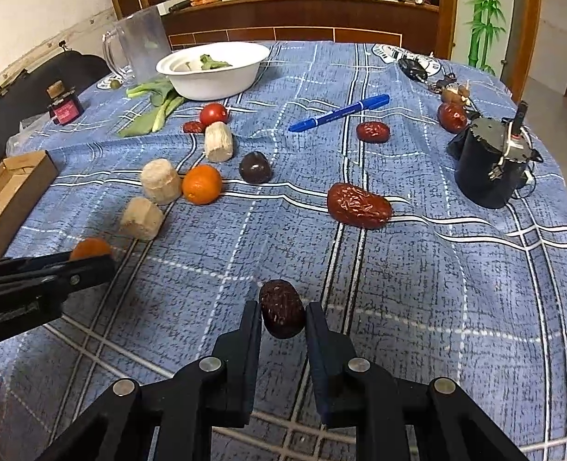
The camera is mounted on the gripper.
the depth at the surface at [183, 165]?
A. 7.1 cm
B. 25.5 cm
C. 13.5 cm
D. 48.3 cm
B. 25.5 cm
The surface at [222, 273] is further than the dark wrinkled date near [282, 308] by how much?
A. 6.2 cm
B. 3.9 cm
A. 6.2 cm
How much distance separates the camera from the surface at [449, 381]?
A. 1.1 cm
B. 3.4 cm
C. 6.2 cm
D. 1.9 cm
C. 6.2 cm
